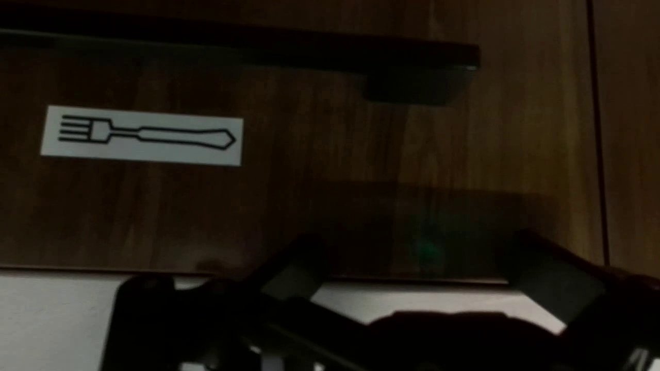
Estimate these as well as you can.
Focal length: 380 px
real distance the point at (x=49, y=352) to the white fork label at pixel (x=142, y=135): 8.6 cm
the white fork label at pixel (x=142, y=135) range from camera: 14.3 cm
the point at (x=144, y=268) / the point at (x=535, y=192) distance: 15.3 cm
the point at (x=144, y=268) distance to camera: 13.5 cm
